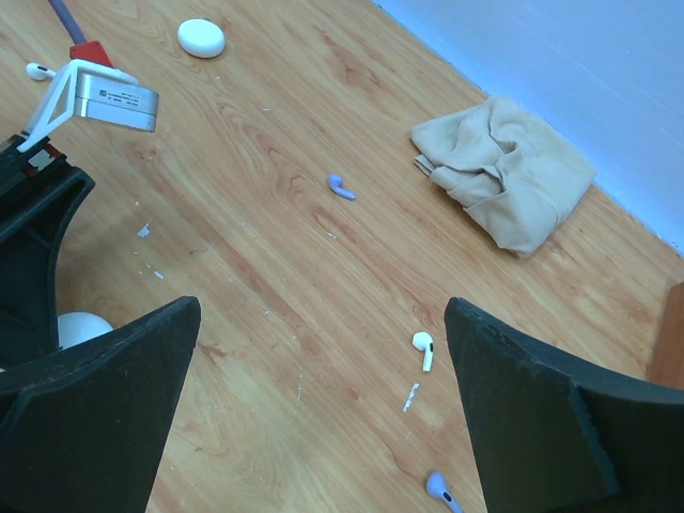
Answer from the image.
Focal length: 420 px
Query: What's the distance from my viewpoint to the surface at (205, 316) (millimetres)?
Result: 317mm
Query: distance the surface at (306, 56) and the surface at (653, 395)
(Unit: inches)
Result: 20.8in
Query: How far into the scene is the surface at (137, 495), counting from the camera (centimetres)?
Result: 10.6cm
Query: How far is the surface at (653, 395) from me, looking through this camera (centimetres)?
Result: 6.4cm
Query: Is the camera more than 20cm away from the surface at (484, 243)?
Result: yes
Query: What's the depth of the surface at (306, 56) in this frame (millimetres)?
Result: 511mm
